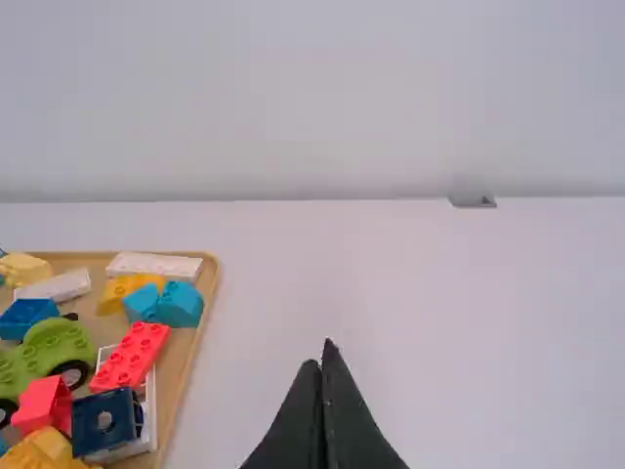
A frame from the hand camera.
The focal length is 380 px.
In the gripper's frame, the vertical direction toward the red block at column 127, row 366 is down.
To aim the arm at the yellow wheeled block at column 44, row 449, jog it 0.169 m left and 0.145 m down.
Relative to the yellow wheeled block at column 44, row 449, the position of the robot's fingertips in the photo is higher.
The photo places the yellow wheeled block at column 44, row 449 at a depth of 0.231 m.
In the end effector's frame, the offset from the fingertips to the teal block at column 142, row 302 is 0.158 m left, 0.125 m down and 0.204 m forward.
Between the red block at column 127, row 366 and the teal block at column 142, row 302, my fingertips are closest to the red block.
